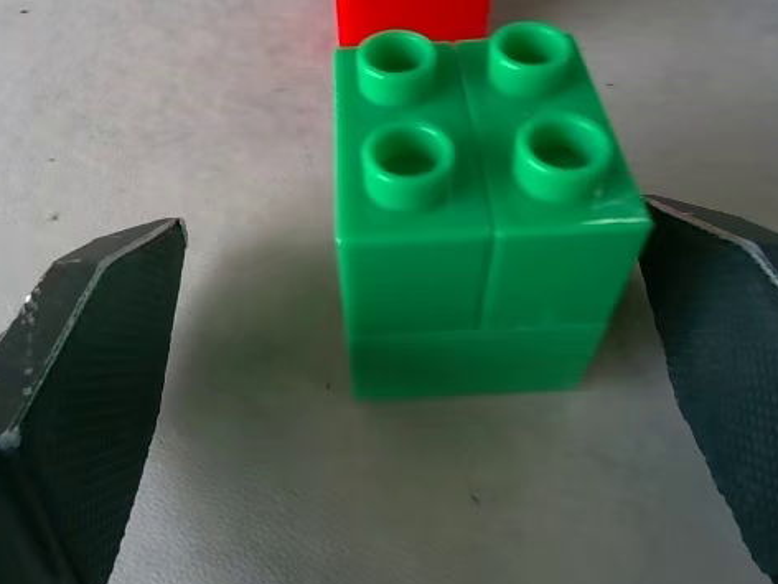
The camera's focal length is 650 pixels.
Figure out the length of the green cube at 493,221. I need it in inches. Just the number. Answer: 1.9
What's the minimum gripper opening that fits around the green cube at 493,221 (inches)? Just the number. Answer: 1.3
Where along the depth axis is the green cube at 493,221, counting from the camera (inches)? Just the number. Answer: 2.7
